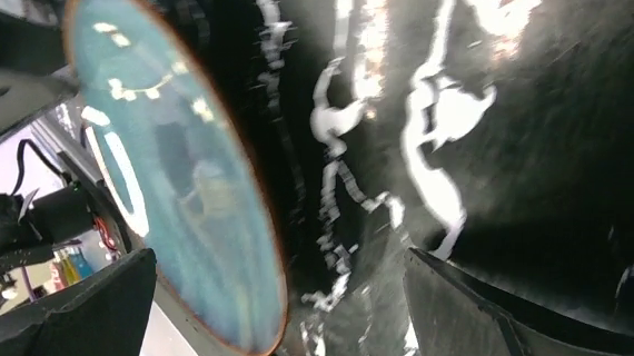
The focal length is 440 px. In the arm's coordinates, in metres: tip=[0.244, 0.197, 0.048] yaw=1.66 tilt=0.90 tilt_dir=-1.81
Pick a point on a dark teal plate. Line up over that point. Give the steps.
Dark teal plate: pixel (165, 142)
Going straight down, the gripper lands at: (354, 212)
Offset right in the picture ≈ -0.144 m
Offset up in the picture ≈ -0.023 m, ignoring height (the point only appears above the landing spot because of the viewpoint)
Picture right, in the arm's axes = (cos(yaw), sin(yaw)) = (cos(1.66), sin(1.66)) = (-0.089, 0.996)
Picture up, in the arm's axes = (-sin(yaw), cos(yaw)) = (-0.996, -0.089)
Move = offset right × picture right + offset up × picture up = -0.144 × (-0.089, 0.996) + (-0.023) × (-0.996, -0.089) = (0.036, -0.141) m
Target = tip + move = (0.244, 0.197) + (0.036, -0.141) = (0.280, 0.056) m
Distance to move = √(0.036² + (-0.141)²) = 0.146 m
Lined up to begin with (within 0.02 m)? 0.146 ≥ 0.02, so no
